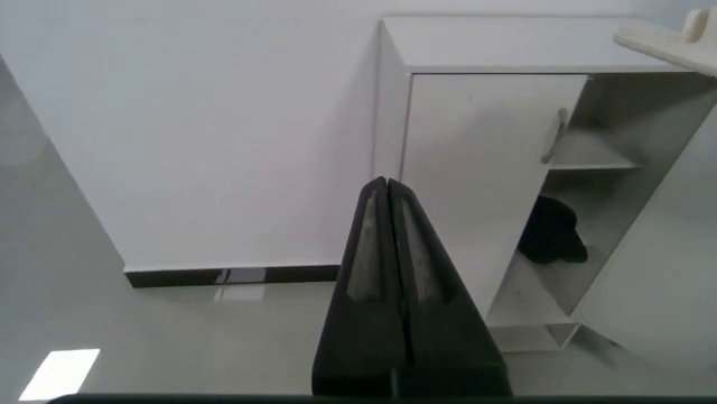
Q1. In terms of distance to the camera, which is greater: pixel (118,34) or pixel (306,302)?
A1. Pixel (306,302)

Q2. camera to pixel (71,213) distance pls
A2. 1006 millimeters

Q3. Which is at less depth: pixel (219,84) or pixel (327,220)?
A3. Pixel (219,84)

